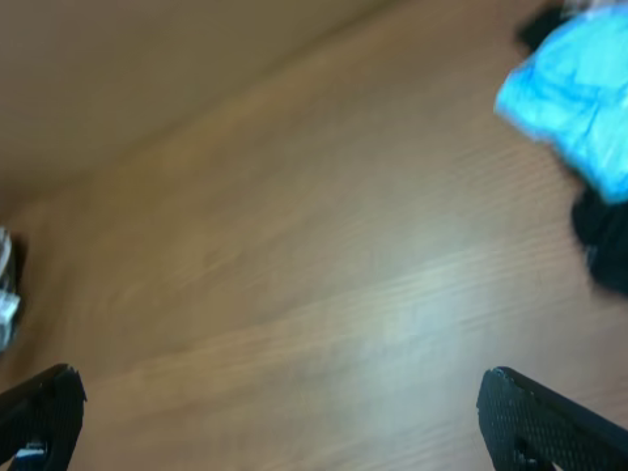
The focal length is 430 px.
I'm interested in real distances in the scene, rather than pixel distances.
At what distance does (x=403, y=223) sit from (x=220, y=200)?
10.73 inches

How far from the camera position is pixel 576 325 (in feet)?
1.447

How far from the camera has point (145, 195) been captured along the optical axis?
0.686 m

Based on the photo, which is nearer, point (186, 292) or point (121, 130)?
point (186, 292)

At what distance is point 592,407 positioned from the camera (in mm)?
420

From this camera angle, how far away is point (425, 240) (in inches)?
20.20

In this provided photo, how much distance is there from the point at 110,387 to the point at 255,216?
0.338 meters

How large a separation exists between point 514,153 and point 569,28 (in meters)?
0.145

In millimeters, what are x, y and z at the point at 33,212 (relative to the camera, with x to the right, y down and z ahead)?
(-546, -45, 779)

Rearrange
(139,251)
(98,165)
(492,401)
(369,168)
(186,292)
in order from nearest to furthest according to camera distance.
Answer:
(492,401)
(369,168)
(186,292)
(139,251)
(98,165)

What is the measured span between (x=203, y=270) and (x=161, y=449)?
0.817 feet

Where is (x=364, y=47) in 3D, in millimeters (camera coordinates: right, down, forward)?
(71, -270, 613)

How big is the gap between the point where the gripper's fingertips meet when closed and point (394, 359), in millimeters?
421

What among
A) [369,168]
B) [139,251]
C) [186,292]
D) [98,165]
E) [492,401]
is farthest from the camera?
[98,165]

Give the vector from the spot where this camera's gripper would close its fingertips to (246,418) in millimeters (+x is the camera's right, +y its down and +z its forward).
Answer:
(-78, 196, 436)

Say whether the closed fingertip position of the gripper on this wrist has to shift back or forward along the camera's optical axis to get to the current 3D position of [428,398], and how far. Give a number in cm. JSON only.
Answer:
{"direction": "forward", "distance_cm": 37.4}

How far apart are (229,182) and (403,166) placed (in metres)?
0.256

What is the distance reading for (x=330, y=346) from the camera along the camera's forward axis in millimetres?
519

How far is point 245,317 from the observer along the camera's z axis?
1.859ft

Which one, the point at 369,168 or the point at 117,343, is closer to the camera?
the point at 369,168

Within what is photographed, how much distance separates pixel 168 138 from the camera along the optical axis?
70.2 cm

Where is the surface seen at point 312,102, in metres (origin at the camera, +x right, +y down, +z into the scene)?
(-0.004, -0.194, 0.619)

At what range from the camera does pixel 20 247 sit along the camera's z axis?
0.766 meters

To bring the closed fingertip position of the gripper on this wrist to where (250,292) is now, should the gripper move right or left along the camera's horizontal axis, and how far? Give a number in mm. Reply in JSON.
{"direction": "left", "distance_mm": 79}

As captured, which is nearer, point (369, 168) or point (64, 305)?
point (369, 168)

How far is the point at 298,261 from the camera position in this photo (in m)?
0.562

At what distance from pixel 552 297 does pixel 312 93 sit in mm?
405
